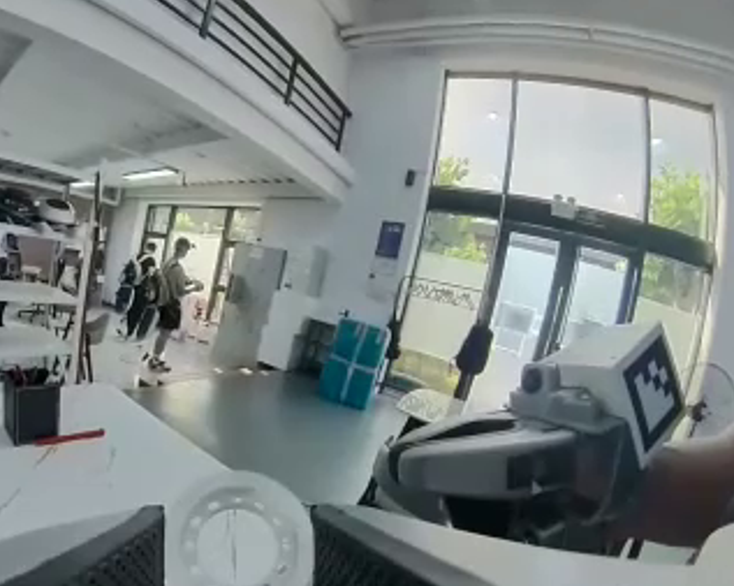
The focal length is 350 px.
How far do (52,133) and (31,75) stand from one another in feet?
5.387

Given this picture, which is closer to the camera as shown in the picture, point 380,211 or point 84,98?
point 84,98

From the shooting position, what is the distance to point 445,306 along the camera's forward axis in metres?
4.586

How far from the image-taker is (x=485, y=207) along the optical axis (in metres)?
4.655

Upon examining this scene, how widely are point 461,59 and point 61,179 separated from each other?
16.652ft

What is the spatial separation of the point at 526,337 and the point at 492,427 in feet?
14.848

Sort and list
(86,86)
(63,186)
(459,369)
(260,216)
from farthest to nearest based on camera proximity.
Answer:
1. (260,216)
2. (459,369)
3. (86,86)
4. (63,186)

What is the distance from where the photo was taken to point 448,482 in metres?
0.186

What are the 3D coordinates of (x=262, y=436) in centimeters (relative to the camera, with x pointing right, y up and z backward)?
(-71.3, -105.5, -234.6)

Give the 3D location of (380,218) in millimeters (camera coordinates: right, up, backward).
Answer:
(200, 970, -4776)

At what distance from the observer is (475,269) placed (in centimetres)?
460.2

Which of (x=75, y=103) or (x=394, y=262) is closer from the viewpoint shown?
(x=75, y=103)

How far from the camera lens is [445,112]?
489.4cm

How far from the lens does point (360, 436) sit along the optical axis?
2.917 meters

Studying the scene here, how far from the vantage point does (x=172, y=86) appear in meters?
2.141

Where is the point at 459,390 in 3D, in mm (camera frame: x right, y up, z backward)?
(1170, -1156, -4396)

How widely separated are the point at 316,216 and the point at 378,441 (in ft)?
10.592

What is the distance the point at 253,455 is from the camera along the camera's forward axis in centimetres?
203.8

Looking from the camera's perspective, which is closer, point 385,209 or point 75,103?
point 75,103

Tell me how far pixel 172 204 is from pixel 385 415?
4.896 metres

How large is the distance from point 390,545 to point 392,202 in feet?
15.992

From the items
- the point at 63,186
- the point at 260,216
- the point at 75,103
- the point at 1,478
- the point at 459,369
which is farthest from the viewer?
the point at 260,216

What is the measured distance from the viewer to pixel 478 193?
15.380ft
